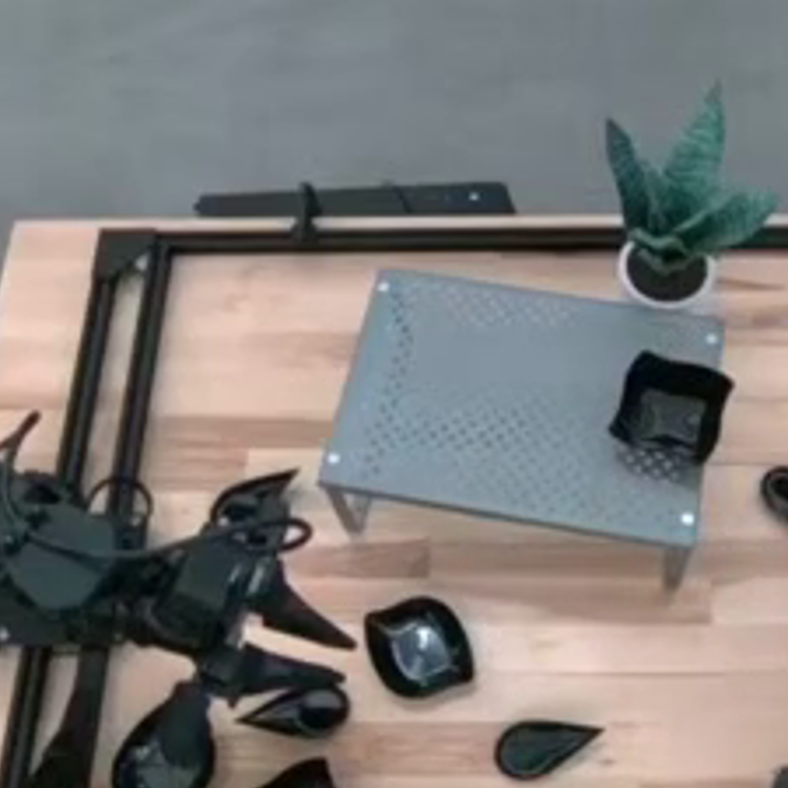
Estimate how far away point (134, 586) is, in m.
0.74
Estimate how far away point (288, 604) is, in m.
0.77
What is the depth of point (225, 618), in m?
0.76
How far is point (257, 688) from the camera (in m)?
0.76
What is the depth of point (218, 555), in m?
0.71
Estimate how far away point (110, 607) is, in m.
0.73
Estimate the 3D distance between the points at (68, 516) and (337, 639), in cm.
19.8
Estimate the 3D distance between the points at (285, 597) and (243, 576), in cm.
3.8
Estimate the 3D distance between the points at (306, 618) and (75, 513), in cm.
17.3
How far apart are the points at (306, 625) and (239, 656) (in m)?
0.06
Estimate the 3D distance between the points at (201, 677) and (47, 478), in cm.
17.2
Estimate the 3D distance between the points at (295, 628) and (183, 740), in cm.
11.7
